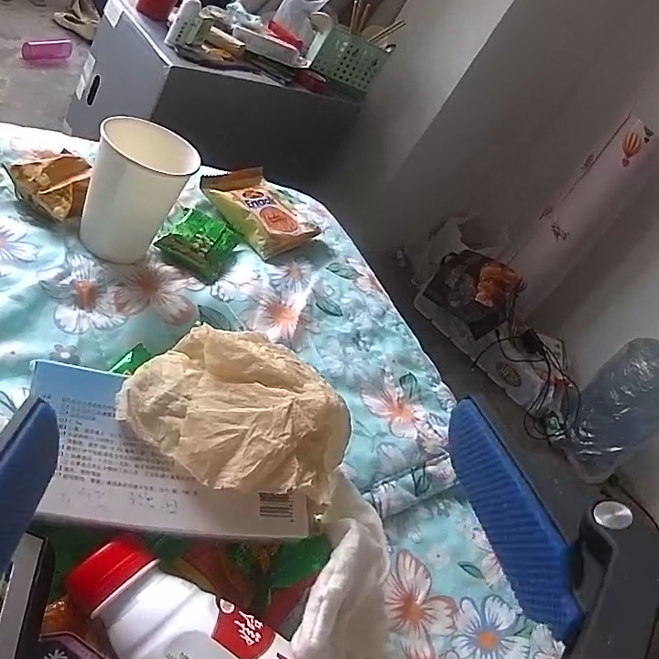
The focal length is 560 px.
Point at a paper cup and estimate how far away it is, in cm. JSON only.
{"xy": [135, 188], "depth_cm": 35.3}
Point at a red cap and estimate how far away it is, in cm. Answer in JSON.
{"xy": [111, 577], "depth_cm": 19.4}
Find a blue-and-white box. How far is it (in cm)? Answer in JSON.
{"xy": [105, 461], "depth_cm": 22.3}
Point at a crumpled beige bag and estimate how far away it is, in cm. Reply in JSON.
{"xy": [245, 415], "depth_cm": 24.4}
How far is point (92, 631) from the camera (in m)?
0.200
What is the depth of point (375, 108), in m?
1.456
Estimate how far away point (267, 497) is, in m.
0.240
